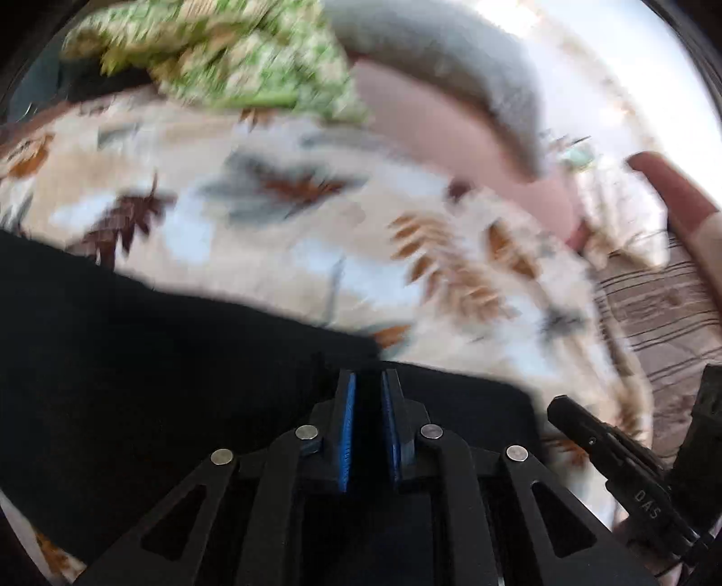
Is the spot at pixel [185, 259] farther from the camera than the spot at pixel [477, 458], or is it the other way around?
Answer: The spot at pixel [185, 259].
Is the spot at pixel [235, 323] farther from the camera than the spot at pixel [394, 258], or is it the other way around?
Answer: The spot at pixel [394, 258].
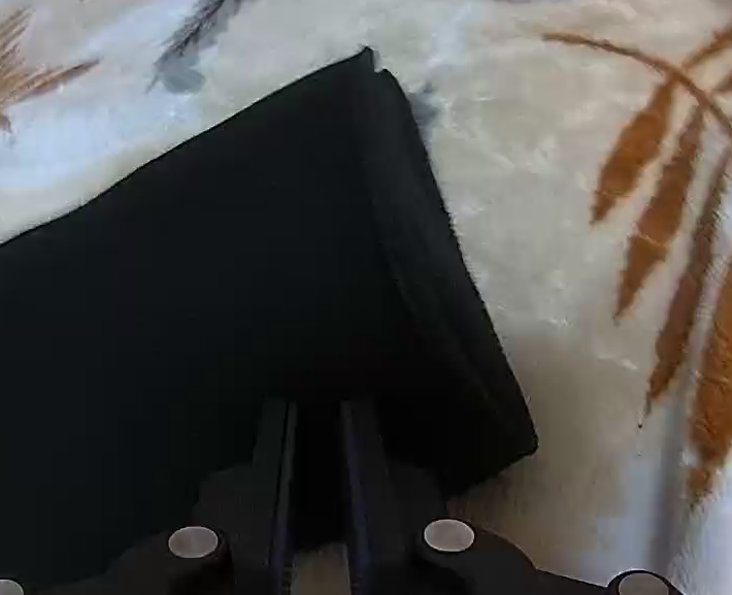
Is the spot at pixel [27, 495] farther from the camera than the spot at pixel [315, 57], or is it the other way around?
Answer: The spot at pixel [315, 57].
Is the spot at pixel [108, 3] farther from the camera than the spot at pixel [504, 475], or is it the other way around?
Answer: The spot at pixel [108, 3].
